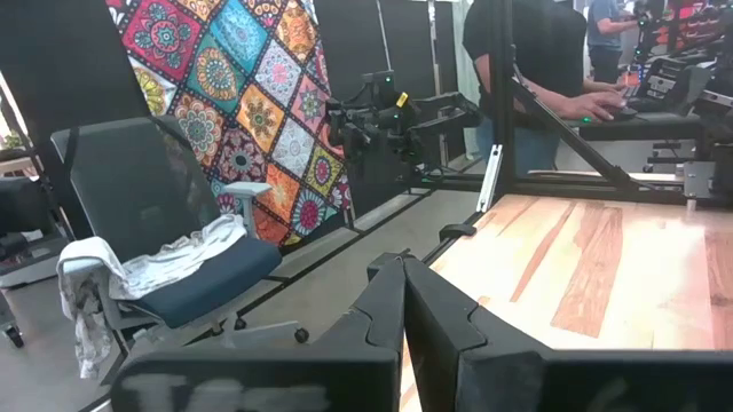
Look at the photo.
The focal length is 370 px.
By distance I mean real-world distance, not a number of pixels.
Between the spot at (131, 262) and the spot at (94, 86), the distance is 0.65 metres.
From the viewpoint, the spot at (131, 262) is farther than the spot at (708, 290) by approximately 0.86 metres.
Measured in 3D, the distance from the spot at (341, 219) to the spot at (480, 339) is 2.77 metres.
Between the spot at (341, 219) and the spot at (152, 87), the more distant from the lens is the spot at (341, 219).
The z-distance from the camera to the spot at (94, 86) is 1.32 metres.
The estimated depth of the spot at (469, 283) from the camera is 0.51 metres.
